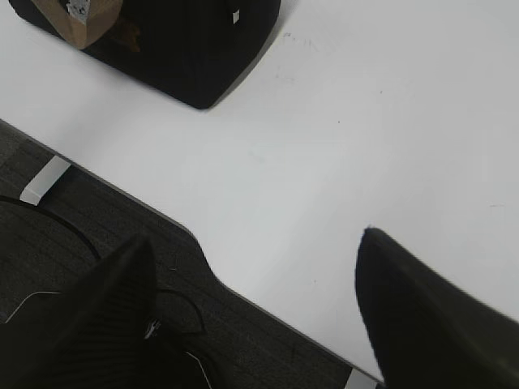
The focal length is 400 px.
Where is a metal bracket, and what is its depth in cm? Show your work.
Position in the image: (45, 180)
Edge pixels: (36, 173), (51, 186)
Span in the image = sqrt((51 - 36)^2 + (186 - 173)^2) = 20 px
Actual span ≈ 6.4 cm
Distance = focal length * actual span / span in the image = 400 * 6.4 / 20 = 128.0 cm
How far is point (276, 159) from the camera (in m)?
0.35
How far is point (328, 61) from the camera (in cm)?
39.8
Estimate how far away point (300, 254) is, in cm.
31.2
